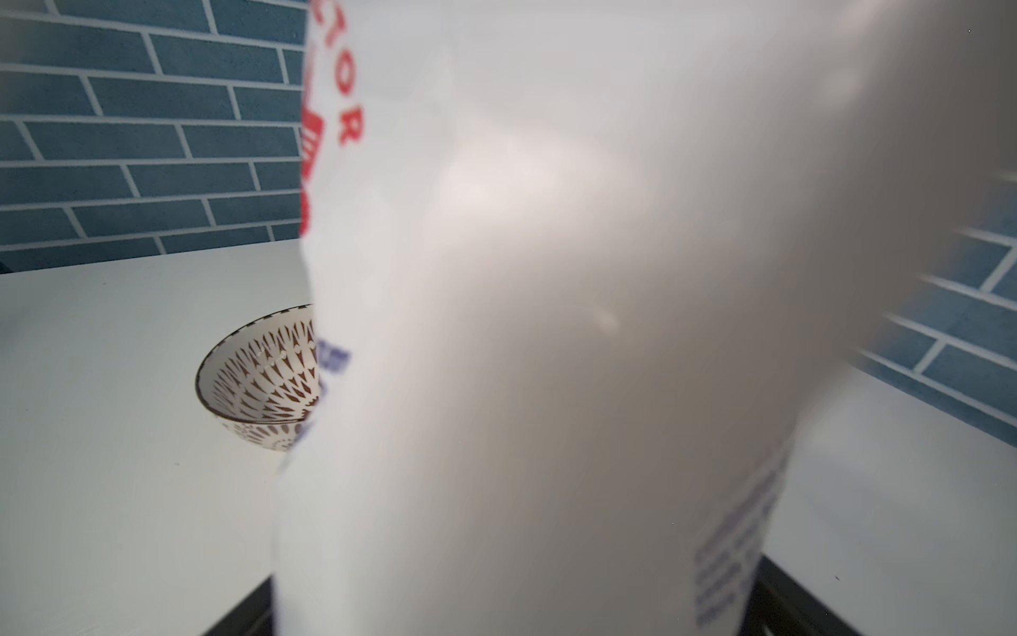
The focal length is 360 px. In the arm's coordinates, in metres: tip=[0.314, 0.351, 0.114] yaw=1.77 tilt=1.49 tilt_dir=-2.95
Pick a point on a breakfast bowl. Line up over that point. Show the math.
Breakfast bowl: at (256, 380)
Spot straight below the gripper: below the picture
Gap right in the picture: about -0.167 m
Gap up in the picture: about 0.130 m
Picture right, in the arm's axes = (cos(yaw), sin(yaw)) = (cos(1.77), sin(1.77)) = (-0.198, 0.980)
Picture up, in the arm's axes = (-sin(yaw), cos(yaw)) = (-0.980, -0.198)
Move = gap right * picture right + gap up * picture up = -0.167 * (-0.198, 0.980) + 0.130 * (-0.980, -0.198) = (-0.094, -0.189) m
New position = tip + move = (0.314, 0.351) + (-0.094, -0.189) = (0.220, 0.162) m
Length of the move = sqrt((-0.094)^2 + (-0.189)^2) = 0.211 m
Lined up before moving (within 0.02 m)? 0.211 >= 0.02, so no
